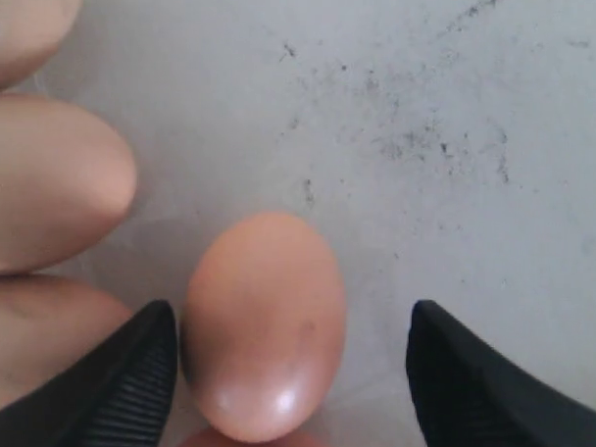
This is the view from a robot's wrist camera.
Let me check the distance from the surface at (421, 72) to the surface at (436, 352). Roughly 94 millimeters
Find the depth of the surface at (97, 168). Roughly 117 millimeters
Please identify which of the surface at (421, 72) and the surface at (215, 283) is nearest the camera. The surface at (215, 283)
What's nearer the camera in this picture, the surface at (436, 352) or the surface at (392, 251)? The surface at (436, 352)
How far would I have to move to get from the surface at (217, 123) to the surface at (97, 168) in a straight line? Roughly 42 millimeters
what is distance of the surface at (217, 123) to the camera Roughly 147 millimeters
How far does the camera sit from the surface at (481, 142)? Roughly 159 millimeters
